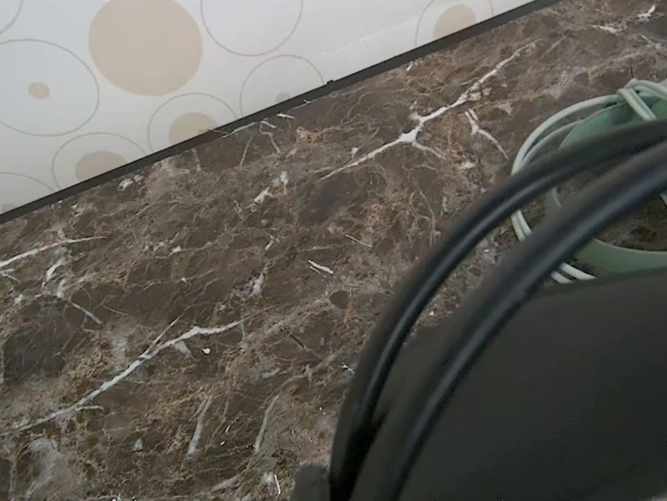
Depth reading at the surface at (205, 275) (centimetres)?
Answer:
44.8 cm
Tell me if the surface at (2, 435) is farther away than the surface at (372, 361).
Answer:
yes
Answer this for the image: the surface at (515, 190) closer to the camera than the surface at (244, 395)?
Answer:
yes
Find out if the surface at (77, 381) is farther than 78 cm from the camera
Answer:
no
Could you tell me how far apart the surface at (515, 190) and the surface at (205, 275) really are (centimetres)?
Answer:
40.2 cm
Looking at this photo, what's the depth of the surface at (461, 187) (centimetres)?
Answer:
44.5 cm
